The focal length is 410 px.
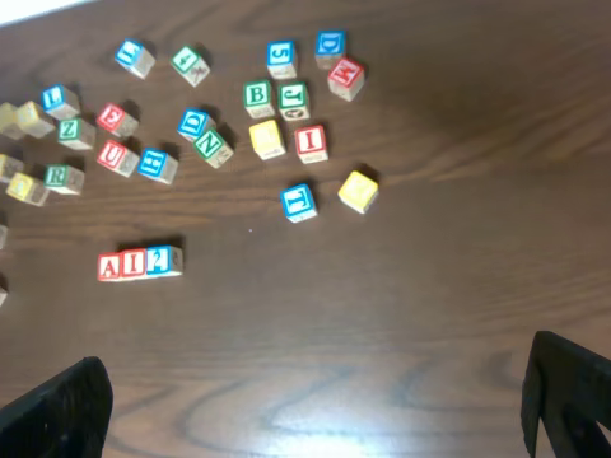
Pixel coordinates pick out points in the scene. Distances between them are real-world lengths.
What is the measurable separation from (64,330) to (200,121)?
30.0 cm

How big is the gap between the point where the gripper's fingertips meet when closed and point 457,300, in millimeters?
361

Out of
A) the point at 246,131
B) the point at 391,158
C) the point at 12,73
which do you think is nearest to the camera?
the point at 391,158

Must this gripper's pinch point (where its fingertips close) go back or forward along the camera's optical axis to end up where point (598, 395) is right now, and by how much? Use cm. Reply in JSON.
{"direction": "back", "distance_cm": 2.5}

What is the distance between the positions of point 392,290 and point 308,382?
0.130 m

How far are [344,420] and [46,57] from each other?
0.614 meters

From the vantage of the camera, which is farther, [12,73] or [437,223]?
[12,73]

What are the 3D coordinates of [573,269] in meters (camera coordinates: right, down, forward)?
(0.263, 0.039, 0.404)

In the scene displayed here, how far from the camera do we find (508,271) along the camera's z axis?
0.414 m

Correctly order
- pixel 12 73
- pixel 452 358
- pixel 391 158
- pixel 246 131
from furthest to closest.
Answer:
pixel 12 73 → pixel 246 131 → pixel 391 158 → pixel 452 358

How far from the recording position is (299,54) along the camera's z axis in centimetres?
50.1

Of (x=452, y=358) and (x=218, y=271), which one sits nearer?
(x=452, y=358)

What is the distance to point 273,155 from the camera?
0.478m

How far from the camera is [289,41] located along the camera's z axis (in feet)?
1.549

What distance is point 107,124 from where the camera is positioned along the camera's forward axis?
19.63 inches

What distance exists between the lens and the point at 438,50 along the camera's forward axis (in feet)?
1.541

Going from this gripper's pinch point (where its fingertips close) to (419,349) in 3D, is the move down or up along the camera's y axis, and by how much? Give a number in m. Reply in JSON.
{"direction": "down", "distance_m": 0.087}

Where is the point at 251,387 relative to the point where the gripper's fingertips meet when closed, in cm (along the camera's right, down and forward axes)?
(-5.7, 13.5, 34.6)

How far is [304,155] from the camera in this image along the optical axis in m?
0.449

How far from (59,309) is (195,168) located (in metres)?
0.240

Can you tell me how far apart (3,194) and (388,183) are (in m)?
0.505

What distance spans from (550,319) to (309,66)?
1.246 feet

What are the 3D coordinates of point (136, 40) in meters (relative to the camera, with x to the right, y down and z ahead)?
(-0.227, -0.254, 0.550)

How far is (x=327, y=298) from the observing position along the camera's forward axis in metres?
0.443

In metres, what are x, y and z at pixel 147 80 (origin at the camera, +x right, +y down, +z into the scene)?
(-0.207, -0.194, 0.536)

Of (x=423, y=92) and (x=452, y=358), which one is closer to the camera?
(x=452, y=358)

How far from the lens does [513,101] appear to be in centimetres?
44.4
